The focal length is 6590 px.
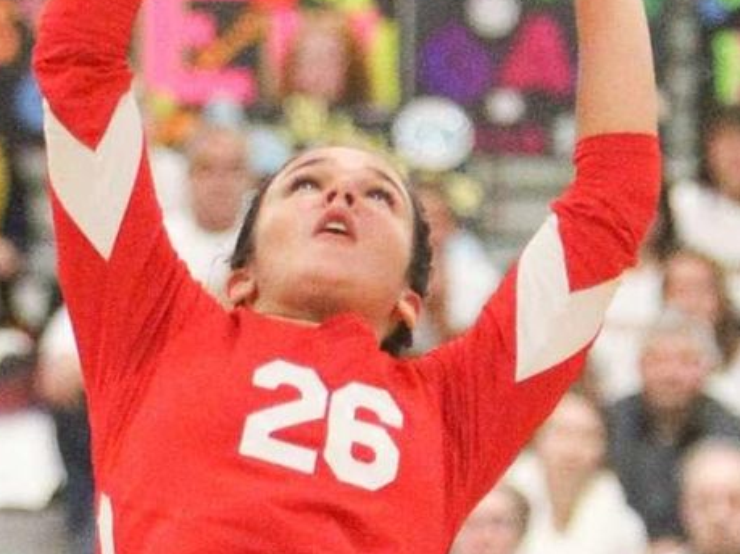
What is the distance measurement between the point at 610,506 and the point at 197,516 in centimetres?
1021

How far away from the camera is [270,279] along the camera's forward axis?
890 cm

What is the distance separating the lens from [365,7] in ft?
76.8

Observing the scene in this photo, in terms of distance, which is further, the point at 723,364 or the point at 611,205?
the point at 723,364

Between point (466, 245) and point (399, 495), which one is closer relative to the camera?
point (399, 495)

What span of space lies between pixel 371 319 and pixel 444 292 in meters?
10.7

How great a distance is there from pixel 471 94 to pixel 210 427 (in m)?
14.9

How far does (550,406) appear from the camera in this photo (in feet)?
29.8

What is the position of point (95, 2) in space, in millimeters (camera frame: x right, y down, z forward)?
(-358, -359, 8613)

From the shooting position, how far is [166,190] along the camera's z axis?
70.1 ft

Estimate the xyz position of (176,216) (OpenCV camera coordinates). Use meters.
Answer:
(-0.60, -0.19, 20.32)

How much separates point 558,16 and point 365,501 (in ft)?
49.1

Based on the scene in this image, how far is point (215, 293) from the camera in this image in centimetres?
953

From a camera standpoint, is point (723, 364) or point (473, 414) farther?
point (723, 364)

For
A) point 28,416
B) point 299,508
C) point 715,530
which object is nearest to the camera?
point 299,508

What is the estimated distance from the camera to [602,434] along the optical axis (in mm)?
18711

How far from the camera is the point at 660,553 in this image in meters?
18.5

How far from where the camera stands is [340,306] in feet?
29.0

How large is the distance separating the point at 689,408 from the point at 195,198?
158 centimetres

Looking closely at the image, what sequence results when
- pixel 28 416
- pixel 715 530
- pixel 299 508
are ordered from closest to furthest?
1. pixel 299 508
2. pixel 715 530
3. pixel 28 416

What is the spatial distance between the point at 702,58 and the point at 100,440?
14847 millimetres

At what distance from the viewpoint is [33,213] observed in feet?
74.5

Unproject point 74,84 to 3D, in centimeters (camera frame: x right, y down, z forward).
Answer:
(-38, -25, 859)
